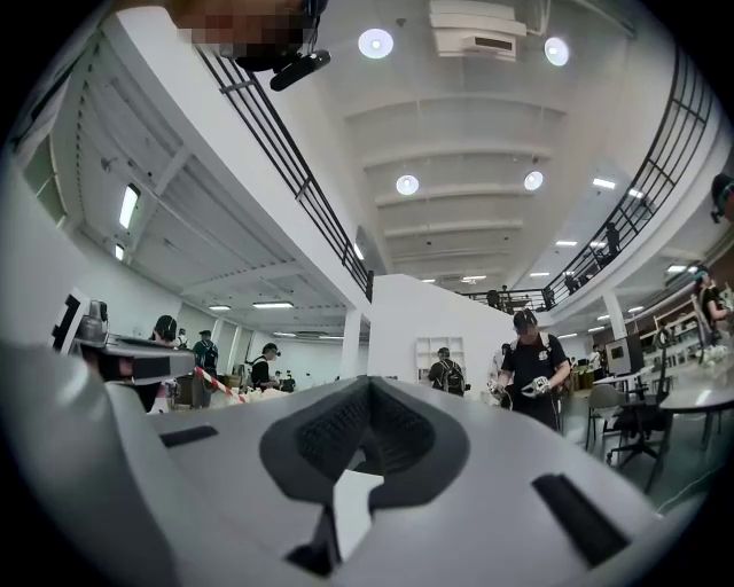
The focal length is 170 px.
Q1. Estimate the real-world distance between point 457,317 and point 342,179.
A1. Approx. 433 cm

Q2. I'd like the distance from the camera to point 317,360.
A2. Approx. 703 cm

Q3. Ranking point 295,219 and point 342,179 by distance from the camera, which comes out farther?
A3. Point 342,179

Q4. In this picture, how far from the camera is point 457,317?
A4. Approx. 387 cm

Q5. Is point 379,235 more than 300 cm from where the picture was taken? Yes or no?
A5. Yes

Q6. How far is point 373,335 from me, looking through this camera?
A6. Approx. 430 cm

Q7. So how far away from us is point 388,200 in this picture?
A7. Approx. 561 cm

